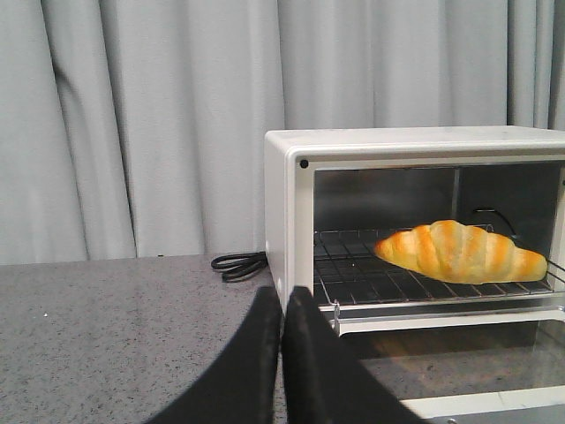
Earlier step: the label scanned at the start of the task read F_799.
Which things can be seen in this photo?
A bread roll, a wire rack, an oven, a coiled black cord, a speckled countertop, a grey curtain and a dark gripper.

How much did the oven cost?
The photo can't tell me the oven's price.

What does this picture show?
A dark gripper reaches toward an open, white-framed oven on a speckled grey countertop, with a golden bread roll on its rack and a pale curtain behind.

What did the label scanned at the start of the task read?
The label read F_799.

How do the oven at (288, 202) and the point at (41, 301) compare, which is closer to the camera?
the oven at (288, 202)

